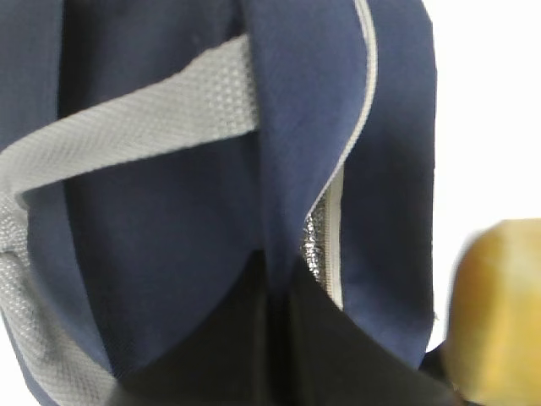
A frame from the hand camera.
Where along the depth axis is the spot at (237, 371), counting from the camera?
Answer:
It's about 6.2 cm away.
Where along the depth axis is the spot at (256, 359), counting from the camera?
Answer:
It's about 6.7 cm away.
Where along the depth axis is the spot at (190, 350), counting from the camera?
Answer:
It's about 6.9 cm away.
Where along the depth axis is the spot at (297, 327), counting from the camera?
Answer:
It's about 8.0 cm away.
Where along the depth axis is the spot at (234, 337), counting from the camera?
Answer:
It's about 7.4 cm away.
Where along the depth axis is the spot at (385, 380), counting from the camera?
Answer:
It's about 6.0 cm away.
